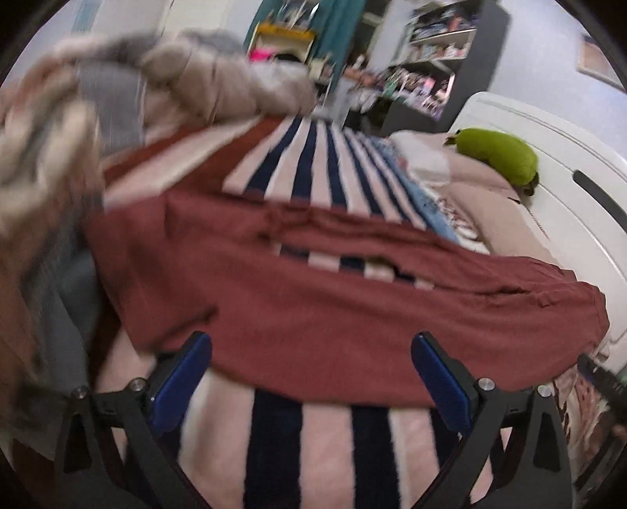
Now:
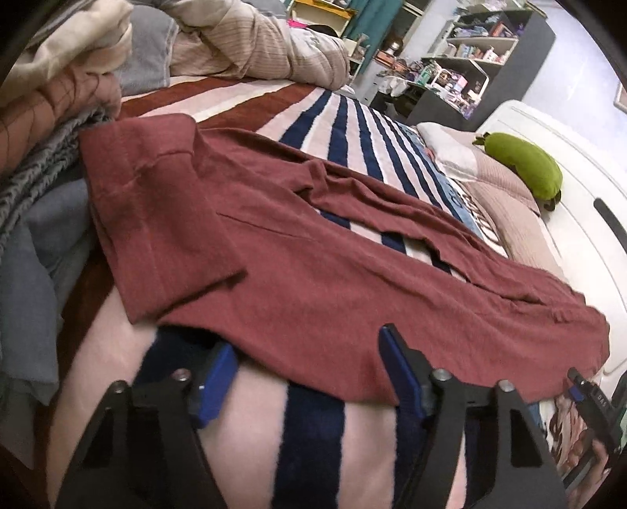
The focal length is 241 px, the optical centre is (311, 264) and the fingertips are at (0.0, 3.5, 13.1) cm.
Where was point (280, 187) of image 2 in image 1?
[241, 237]
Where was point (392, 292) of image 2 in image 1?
[345, 311]
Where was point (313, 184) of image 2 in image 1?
[269, 229]
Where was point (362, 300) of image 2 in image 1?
[316, 320]
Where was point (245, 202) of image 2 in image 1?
[213, 254]
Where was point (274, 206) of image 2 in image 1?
[236, 254]
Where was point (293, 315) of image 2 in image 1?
[257, 338]
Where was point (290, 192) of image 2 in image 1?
[250, 239]
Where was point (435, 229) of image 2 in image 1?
[397, 243]
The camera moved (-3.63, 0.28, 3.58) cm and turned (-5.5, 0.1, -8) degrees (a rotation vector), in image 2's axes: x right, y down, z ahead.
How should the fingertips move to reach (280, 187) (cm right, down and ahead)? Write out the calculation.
In image 1: (241, 237)
Lens distortion: too large to triangulate
Estimated depth ≈ 18.1 cm
Right of the camera ≈ -2.4 cm
Down from the camera ≈ -6.0 cm
Offset = (right, down, depth) - fingertips = (-2.4, -6.0, 18.1) - (0.0, 3.5, 13.1) = (-2.4, -9.5, 5.0) cm
Is that point where the fingertips would close? no
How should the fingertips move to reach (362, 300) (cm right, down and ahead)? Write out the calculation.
In image 1: (316, 320)
Lens distortion: small
Corrected for the turn = (316, 320) rotated by (5.5, -0.1, 8) degrees = (309, 296)
Shift in x = 309 - 362 = -53 px
Pixels from centre = 309 - 311 = -2 px
Depth = (focal length · move right - pixels from centre · move ahead) / shift = (241 · (-3.63) - (-2) · 3.58) / (-53) = (-874.83 - (-7.16)) / (-53) = -867.67 / (-53) = 16.4 cm
Right of the camera = (x - centre x) · depth / focal length = (362 - 311) · 16.4 / 241 = 3.5 cm
Down from the camera = (y - centre y) · depth / focal length = (300 - 264) · 16.4 / 241 = 2.4 cm
Offset = (right, down, depth) - fingertips = (3.5, 2.4, 16.4) - (0.0, 3.5, 13.1) = (3.5, -1.1, 3.3) cm
Is that point where the fingertips would close? no
